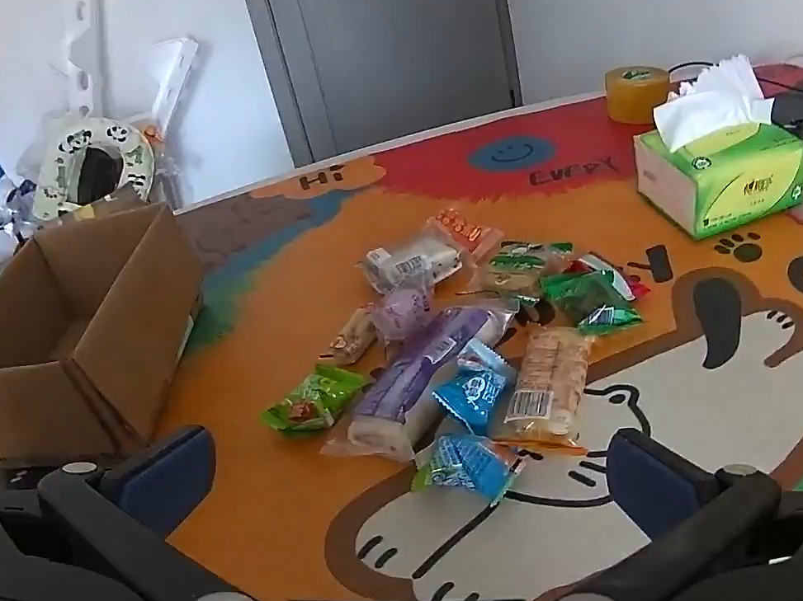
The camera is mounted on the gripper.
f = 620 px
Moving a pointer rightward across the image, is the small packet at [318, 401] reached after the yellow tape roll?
No
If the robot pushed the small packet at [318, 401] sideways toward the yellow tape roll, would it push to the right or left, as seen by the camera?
Right
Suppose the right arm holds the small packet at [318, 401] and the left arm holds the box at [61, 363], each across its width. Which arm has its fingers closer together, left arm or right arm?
Right arm
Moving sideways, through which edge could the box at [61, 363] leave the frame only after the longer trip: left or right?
Right
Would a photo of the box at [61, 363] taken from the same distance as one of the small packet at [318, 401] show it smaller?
No
